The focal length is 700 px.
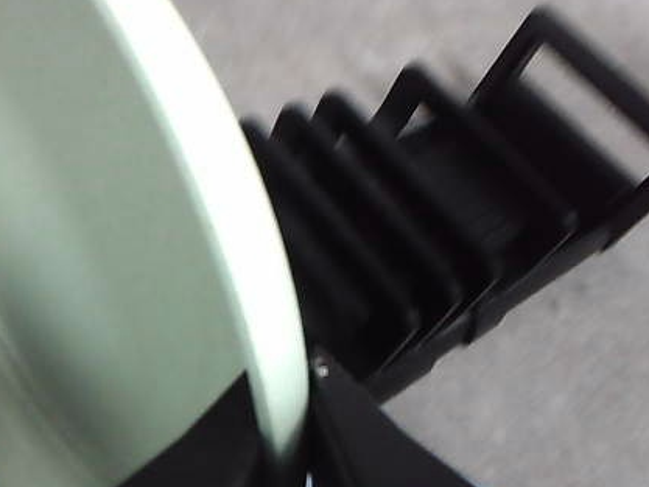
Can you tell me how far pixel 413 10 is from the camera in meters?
0.501

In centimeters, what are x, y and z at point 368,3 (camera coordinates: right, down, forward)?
(3.0, -16.7, 49.0)

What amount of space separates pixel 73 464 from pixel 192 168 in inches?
5.50

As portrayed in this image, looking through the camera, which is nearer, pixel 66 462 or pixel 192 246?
pixel 192 246

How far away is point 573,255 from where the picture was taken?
0.383 meters

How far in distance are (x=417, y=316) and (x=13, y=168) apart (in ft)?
0.477

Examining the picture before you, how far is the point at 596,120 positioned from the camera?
48.6 centimetres

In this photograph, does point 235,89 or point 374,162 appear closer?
point 374,162

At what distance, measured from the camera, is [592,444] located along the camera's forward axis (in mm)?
334

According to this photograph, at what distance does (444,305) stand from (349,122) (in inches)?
3.59

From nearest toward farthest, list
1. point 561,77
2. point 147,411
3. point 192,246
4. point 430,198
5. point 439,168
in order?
point 192,246, point 147,411, point 430,198, point 439,168, point 561,77

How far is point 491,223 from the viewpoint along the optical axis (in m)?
0.329

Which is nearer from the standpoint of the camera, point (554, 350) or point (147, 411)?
point (147, 411)

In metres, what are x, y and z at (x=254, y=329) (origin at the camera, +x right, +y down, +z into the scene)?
(-0.009, 0.011, 0.093)

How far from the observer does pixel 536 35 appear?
403 millimetres

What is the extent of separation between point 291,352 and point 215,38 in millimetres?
355

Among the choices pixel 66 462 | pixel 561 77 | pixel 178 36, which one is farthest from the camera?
pixel 561 77

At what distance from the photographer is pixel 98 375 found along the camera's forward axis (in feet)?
0.579

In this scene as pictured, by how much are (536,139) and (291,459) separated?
346 mm

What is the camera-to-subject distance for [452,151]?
338 mm

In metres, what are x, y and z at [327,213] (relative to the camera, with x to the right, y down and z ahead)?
(0.001, -0.011, 0.267)

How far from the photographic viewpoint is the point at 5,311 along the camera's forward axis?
0.199 meters

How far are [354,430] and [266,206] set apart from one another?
3.3cm
